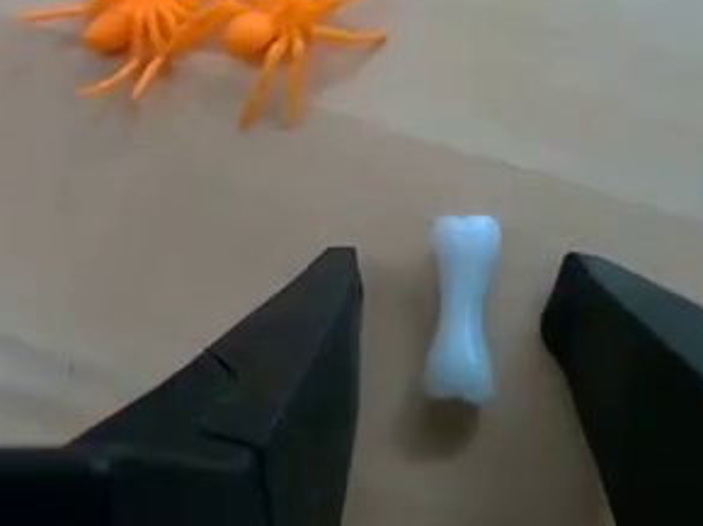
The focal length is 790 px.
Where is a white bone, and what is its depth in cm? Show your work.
Position in the image: (459, 367)
Edges: (458, 398), (467, 216)
Size in pixels = √((467 − 458)² + (398 − 216)²) = 182 px
True size ≈ 2.3 cm
Depth = focal length × true size ÷ size in pixels = 790 × 2.3 ÷ 182 = 10.0 cm
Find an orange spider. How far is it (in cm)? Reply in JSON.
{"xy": [134, 10], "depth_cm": 11.7}
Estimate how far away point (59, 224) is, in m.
0.11
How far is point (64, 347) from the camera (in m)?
0.10
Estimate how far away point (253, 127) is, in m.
0.11
